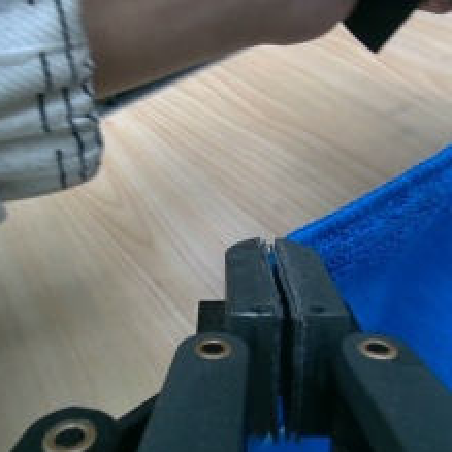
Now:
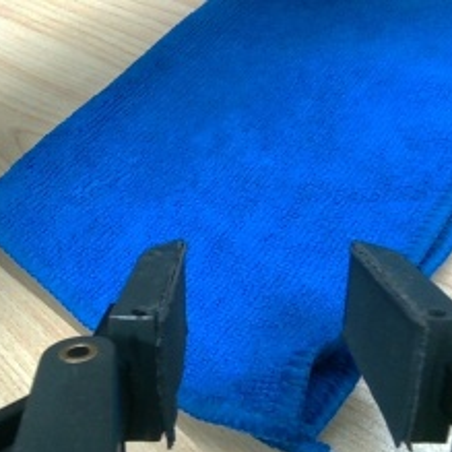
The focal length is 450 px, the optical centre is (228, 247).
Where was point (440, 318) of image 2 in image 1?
on the gripper
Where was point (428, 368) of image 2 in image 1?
on the gripper
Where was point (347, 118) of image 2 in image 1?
out of view
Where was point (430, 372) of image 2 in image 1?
on the gripper
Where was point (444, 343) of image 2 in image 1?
on the gripper
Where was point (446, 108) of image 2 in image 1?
out of view
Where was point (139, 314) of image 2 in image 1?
on the gripper
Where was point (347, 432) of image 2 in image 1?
out of view
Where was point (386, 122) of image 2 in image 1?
out of view
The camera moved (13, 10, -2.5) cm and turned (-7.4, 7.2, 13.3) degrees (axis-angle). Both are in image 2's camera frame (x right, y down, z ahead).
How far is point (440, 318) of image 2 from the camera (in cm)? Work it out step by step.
Match in image 1: it moves with the camera, so can't triangulate
Depth by eye ≈ 6.7 cm
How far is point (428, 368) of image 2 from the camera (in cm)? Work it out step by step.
Match in image 1: it moves with the camera, so can't triangulate
Depth by eye ≈ 6.9 cm
